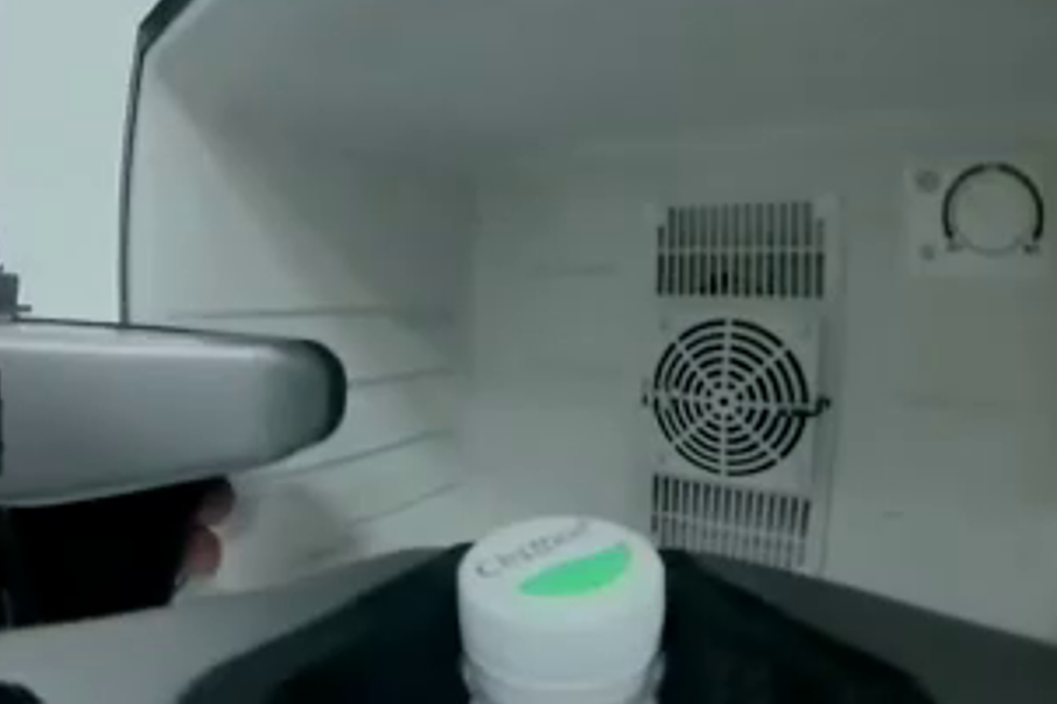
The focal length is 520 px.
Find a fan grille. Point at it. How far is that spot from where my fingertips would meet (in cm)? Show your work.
Where the fingertips would meet: pixel (545, 541), depth ~ 10.7 cm
Fan grille: pixel (733, 401), depth ~ 25.3 cm
Ahead = object depth - fingertip depth = 25.3 - 10.7 = 14.6 cm
Right of the fingertips ~ 8.4 cm
Down from the fingertips ~ 0.0 cm
Distance = sqrt(ahead**2 + right**2 + down**2) = sqrt(14.6**2 + 8.4**2 + 0.0**2) = 16.8 cm
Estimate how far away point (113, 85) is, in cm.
212.8
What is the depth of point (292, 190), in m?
0.24
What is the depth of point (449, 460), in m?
0.34
